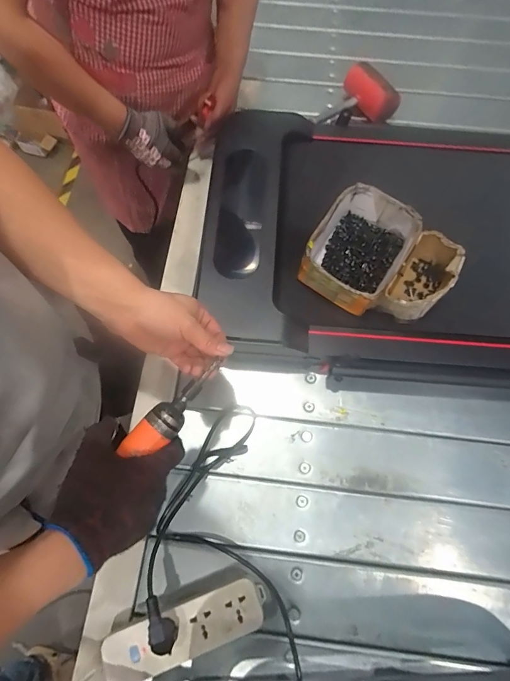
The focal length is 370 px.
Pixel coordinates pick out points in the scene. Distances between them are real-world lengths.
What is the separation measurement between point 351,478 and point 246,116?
2.264ft

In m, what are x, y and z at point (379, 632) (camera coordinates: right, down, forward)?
(0.178, 0.418, 0.537)

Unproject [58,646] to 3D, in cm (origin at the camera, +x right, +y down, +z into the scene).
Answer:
(-61.7, 95.8, 117.5)

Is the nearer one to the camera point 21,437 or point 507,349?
point 21,437

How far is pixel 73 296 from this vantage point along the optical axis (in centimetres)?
40.4

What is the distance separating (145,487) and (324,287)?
15.13 inches

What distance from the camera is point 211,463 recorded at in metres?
0.612

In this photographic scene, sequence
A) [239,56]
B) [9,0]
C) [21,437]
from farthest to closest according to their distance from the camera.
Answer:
[239,56] → [9,0] → [21,437]

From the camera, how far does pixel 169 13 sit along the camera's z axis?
623 mm

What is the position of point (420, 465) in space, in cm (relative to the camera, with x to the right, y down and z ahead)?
(27.3, 20.6, 61.9)

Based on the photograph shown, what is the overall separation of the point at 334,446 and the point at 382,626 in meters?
0.254

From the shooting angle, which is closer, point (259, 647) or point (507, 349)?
point (259, 647)

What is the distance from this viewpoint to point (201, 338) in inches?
16.99

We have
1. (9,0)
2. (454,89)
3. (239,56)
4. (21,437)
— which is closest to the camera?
(21,437)

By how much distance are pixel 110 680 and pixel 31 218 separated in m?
0.575

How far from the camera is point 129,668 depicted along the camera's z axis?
0.495 m

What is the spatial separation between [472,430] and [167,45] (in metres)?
0.862

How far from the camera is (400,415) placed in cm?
64.4

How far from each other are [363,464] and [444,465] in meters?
0.136

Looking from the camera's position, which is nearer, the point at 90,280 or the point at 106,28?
the point at 90,280

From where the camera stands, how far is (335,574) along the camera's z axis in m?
0.562

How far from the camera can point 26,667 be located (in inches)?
40.89

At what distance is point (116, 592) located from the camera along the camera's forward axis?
54.8cm
